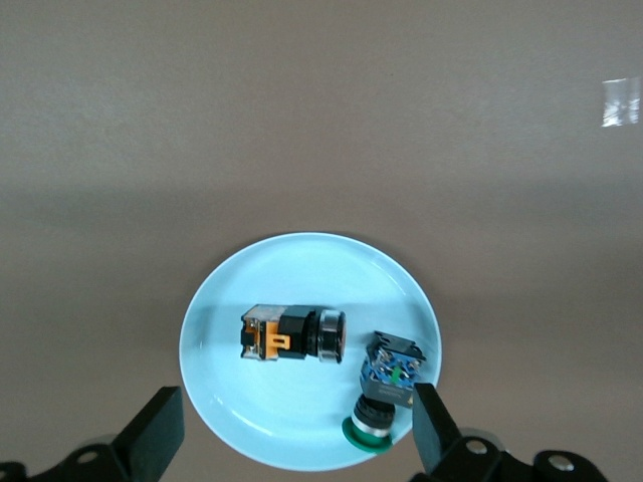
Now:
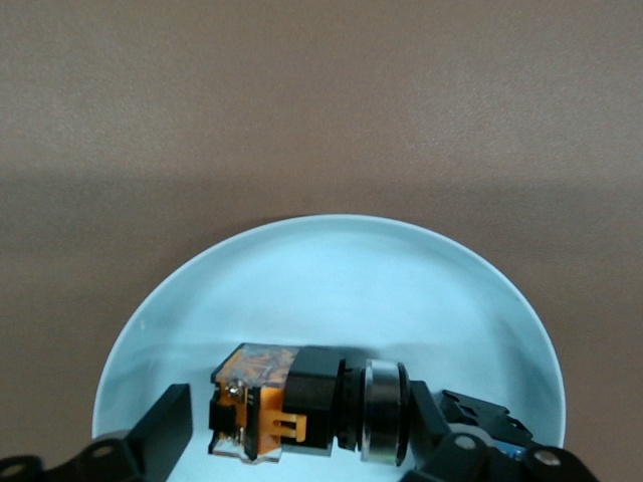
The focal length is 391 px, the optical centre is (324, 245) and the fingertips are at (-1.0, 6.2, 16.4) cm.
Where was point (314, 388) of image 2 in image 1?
[294, 323]
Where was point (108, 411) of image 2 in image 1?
[187, 338]
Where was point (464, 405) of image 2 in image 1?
[384, 337]
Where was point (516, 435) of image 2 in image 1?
[413, 353]
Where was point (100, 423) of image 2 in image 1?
[183, 345]
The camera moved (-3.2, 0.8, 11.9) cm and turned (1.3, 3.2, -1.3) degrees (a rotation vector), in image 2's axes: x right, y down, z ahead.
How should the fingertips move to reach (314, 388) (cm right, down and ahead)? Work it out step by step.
Match in image 1: (294, 323)
Lens distortion: small
With the camera's turn undone = (294, 323) rotated by (-1.3, -3.2, 1.3) degrees = (270, 332)
Disparity in y = 332 - 388 = -56 px
Pixels from centre = 332 - 245 = 87 px
Depth = (focal length * move down - pixels from centre * move ahead) / disparity = (391 * 0.8 - 87 * 11.9) / (-56) = (312.8 - 1035.3) / (-56) = -722.5 / (-56) = 12.9 cm
Right of the camera = (x - centre x) * depth / focal length = (314 - 324) * 12.9 / 391 = -0.3 cm
Down from the camera = (y - centre y) * depth / focal length = (388 - 245) * 12.9 / 391 = 4.7 cm
From the fingertips = (right, down, depth) - fingertips = (-0.3, 4.7, 12.9) - (-1.0, 6.2, 16.4) = (0.7, -1.5, -3.5) cm
If I closed now, would that point be between the fingertips? maybe
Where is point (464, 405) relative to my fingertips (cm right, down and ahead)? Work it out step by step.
Match in image 1: (384, 337)
Lens distortion: small
With the camera's turn undone = (384, 337) rotated by (-1.3, -3.2, 1.3) degrees = (360, 347)
Disparity in x = 360 - 464 = -104 px
Pixels from centre = 360 - 324 = 36 px
Depth = (focal length * move right - pixels from centre * move ahead) / disparity = (391 * (-3.2) - 36 * 11.9) / (-104) = (-1251.2 - 428.4) / (-104) = -1679.6 / (-104) = 16.1 cm
Right of the camera = (x - centre x) * depth / focal length = (464 - 324) * 16.1 / 391 = 5.8 cm
Down from the camera = (y - centre y) * depth / focal length = (405 - 245) * 16.1 / 391 = 6.6 cm
From the fingertips = (right, down, depth) - fingertips = (5.8, 6.6, 16.1) - (-1.0, 6.2, 16.4) = (6.8, 0.4, -0.3) cm
If I closed now, would that point be between the fingertips? no
